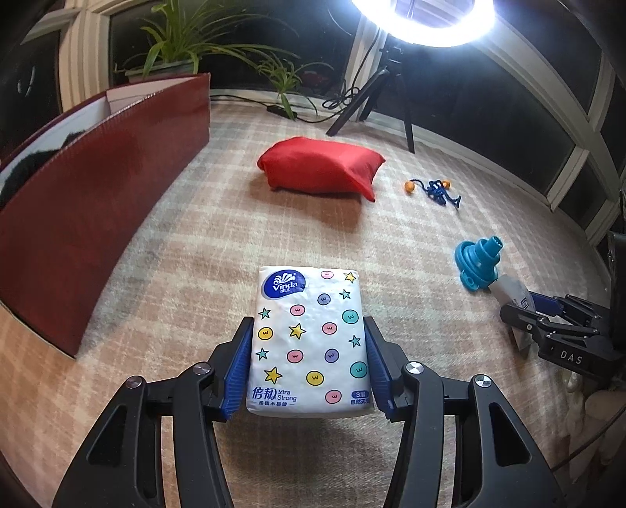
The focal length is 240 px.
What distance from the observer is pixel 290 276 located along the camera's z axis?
0.112 meters

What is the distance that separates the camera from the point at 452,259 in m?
0.221

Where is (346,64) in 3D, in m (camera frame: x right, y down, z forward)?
(0.080, -0.424, 0.389)

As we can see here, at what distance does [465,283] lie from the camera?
0.197 m

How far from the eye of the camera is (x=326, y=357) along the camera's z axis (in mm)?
90

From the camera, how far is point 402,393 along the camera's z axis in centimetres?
6.6

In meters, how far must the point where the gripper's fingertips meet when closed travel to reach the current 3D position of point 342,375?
0.048

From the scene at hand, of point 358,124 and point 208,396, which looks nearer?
point 208,396

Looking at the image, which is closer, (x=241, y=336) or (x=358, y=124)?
(x=241, y=336)

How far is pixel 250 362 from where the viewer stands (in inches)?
3.63

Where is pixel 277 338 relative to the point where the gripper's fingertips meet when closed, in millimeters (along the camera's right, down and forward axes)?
(-13, -2, -36)

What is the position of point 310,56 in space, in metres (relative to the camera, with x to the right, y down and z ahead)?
(0.003, -0.435, 0.377)

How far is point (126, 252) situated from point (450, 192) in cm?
42.5

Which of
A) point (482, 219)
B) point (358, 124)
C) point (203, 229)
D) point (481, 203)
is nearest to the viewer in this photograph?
point (203, 229)

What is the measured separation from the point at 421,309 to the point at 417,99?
529 millimetres

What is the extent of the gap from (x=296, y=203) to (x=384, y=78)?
11.46 inches

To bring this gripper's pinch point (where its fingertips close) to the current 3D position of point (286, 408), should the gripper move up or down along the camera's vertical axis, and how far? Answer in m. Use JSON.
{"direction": "down", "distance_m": 0.021}

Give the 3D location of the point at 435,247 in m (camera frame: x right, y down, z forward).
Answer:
(0.131, -0.013, 0.225)

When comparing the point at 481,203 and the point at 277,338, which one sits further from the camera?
the point at 481,203

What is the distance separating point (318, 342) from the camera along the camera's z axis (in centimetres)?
9.4

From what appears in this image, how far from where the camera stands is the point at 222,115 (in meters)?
0.366

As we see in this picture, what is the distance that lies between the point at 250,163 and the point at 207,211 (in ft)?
0.315

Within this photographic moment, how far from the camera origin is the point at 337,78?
0.419 m

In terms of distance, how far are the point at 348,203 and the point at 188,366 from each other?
0.669 feet

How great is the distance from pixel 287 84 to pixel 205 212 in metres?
0.326

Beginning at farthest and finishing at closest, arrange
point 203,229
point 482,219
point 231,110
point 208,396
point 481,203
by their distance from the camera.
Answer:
1. point 231,110
2. point 481,203
3. point 482,219
4. point 203,229
5. point 208,396

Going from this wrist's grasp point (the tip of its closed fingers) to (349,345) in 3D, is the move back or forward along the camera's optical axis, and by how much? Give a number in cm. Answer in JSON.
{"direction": "back", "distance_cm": 3.6}
